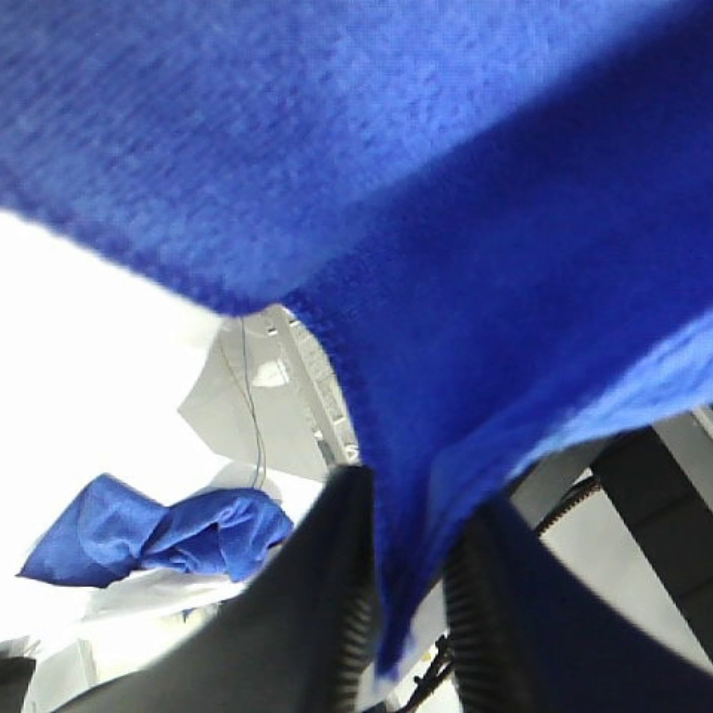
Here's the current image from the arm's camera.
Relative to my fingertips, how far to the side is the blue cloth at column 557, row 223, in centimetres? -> right: 2.4
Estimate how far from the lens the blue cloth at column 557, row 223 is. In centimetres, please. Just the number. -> 11.5
